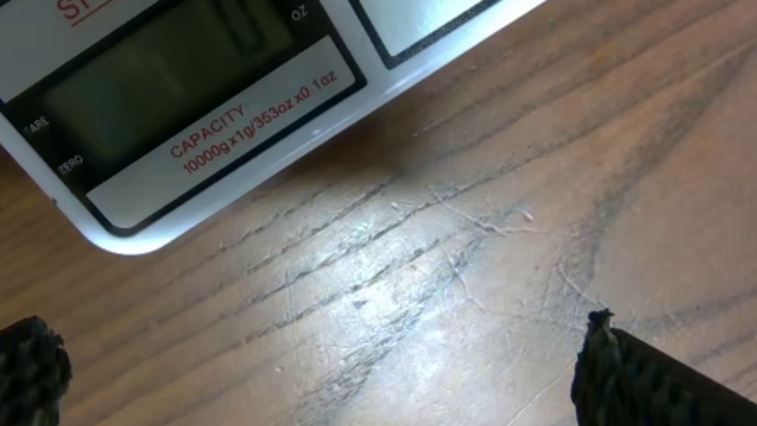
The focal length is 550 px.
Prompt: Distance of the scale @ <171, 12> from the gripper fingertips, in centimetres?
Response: 7.4 cm.

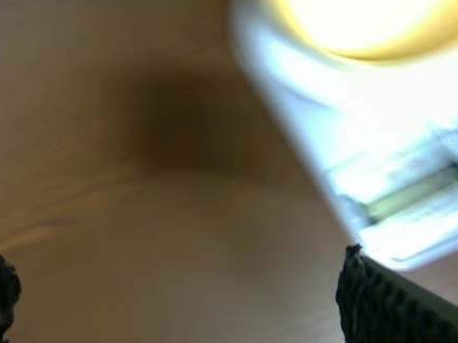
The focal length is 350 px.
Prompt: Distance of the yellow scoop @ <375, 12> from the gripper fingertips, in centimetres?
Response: 19.9 cm.

